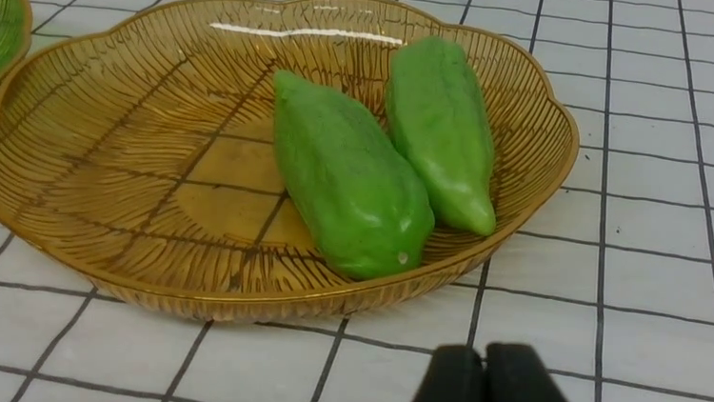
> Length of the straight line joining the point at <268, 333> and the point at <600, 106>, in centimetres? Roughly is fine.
About 24 centimetres, straight-line.
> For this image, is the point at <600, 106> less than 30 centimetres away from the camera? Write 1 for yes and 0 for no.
0
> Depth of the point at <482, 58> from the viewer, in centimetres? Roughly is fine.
44 centimetres, roughly.
